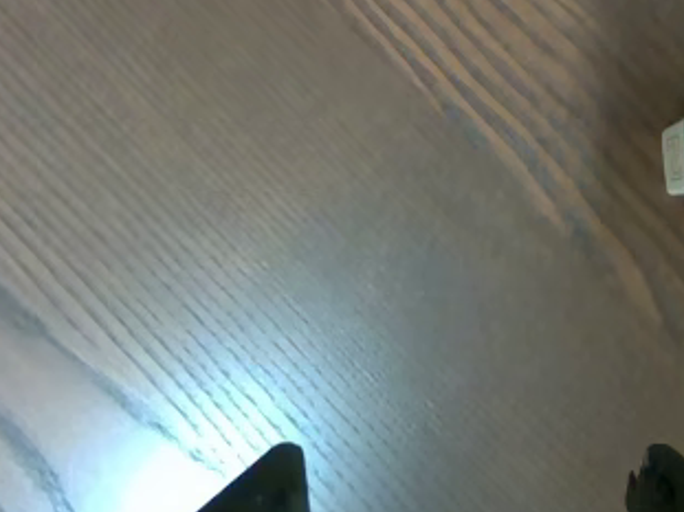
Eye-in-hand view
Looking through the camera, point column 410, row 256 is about 0.320 meters away.
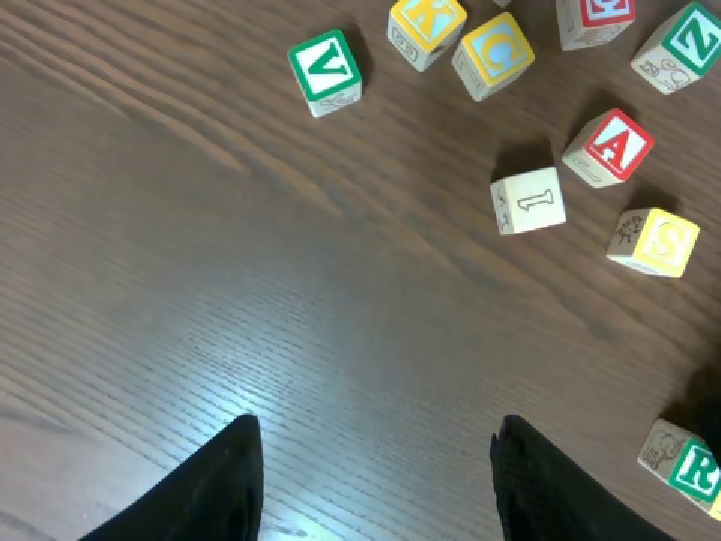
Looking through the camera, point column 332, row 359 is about 0.289 meters away.
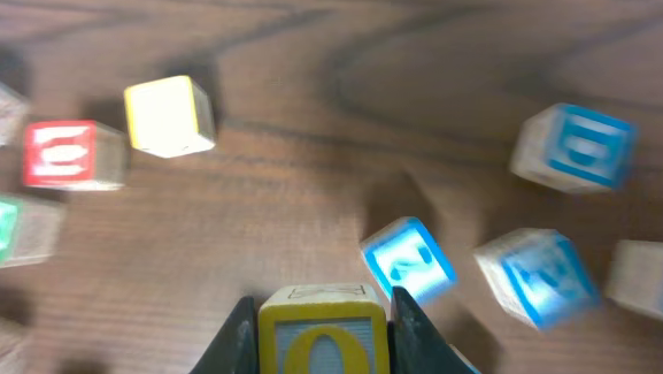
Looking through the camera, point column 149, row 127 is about 0.172 meters away.
